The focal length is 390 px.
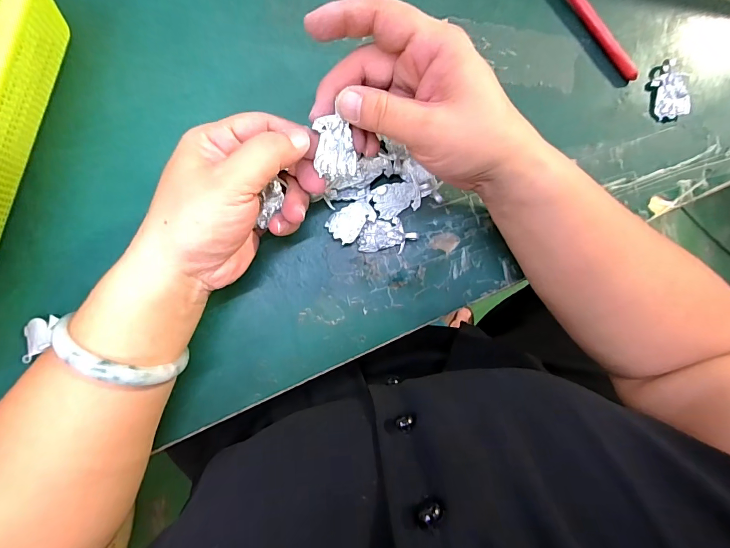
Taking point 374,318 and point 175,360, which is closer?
point 175,360

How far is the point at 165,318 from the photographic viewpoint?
20.7 cm

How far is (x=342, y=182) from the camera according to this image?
0.27 m

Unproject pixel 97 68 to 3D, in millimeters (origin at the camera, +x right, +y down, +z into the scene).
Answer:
(-185, -142, 269)

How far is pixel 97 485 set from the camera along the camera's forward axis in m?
0.21

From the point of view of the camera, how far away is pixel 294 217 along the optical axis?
22.6 centimetres

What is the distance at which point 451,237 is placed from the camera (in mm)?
281

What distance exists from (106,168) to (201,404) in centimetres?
17.4

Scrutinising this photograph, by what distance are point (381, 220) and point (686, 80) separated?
0.26m

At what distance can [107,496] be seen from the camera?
21.3cm

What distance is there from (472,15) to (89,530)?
412 mm

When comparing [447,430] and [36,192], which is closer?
[447,430]

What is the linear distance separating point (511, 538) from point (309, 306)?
176mm

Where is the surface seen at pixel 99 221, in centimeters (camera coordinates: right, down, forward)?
(-18.1, -3.6, 26.5)

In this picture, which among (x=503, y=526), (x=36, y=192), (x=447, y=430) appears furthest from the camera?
(x=36, y=192)

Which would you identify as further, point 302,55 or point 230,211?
point 302,55

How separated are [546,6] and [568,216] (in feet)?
0.62

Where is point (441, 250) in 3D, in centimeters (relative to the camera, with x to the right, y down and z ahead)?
(5.5, -1.7, 28.1)

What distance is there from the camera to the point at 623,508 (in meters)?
0.15

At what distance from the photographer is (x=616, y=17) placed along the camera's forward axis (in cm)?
30.2

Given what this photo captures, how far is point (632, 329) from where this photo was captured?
0.787 feet

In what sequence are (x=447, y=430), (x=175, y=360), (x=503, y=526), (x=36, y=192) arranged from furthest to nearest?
(x=36, y=192) > (x=175, y=360) > (x=447, y=430) > (x=503, y=526)
